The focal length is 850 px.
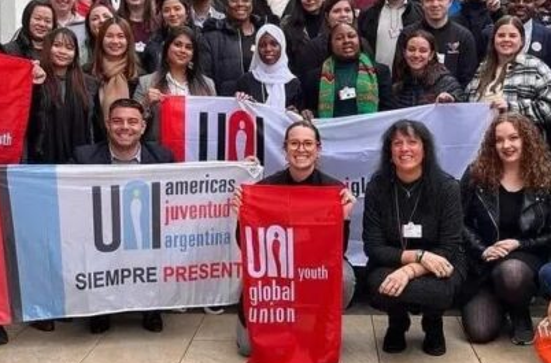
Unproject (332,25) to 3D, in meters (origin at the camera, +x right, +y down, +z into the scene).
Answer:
(0.42, -1.15, 6.20)

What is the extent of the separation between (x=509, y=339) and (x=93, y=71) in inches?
128

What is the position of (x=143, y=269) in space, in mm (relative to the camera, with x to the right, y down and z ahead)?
(-828, 546, 5350)

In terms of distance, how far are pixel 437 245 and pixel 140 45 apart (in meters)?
3.01

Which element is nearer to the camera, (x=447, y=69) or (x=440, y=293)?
(x=440, y=293)

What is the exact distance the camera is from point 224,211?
5.44 meters

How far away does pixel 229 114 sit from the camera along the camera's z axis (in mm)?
5971

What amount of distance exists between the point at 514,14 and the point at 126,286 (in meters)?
3.58

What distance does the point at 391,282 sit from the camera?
15.7ft

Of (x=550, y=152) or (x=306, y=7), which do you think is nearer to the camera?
(x=550, y=152)

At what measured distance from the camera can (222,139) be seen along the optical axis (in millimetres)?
6014

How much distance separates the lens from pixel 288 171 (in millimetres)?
5043

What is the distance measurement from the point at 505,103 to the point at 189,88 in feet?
7.17

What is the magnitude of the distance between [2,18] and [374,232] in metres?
7.79

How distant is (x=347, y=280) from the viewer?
5.04 m

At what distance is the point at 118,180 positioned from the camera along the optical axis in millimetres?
5247

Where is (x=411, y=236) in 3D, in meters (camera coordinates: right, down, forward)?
(0.79, 0.32, 4.97)

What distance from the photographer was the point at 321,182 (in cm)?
499

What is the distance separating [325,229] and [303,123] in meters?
0.66

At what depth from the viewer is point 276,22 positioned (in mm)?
7056

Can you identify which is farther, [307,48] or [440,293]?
[307,48]
